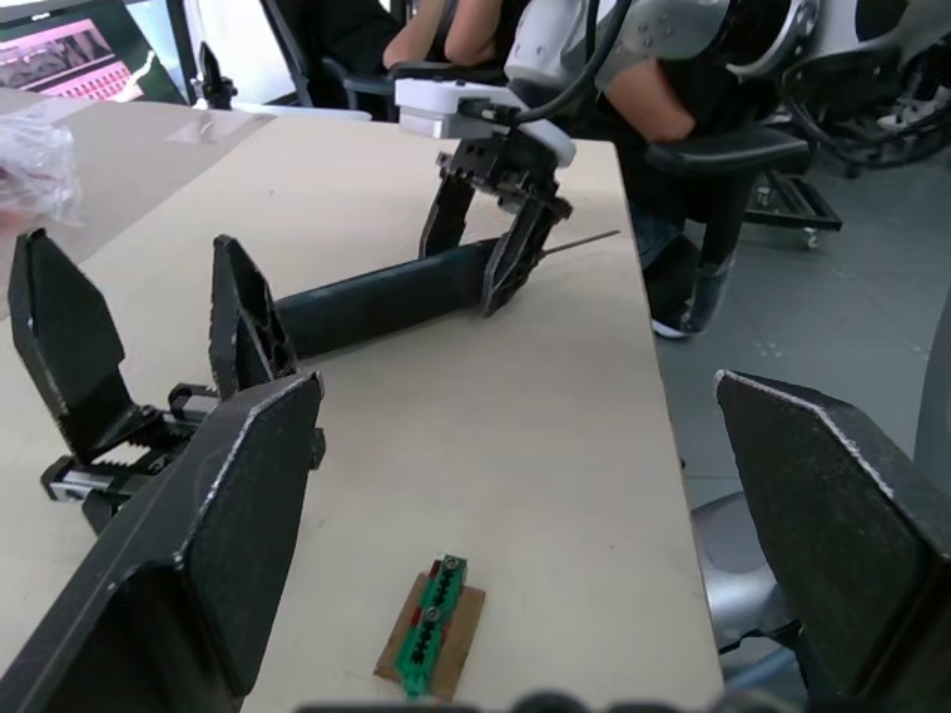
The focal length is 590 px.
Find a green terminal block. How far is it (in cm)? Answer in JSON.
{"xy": [434, 612], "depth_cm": 20.3}
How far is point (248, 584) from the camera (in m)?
0.070
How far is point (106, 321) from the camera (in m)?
0.180
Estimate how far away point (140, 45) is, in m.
1.046
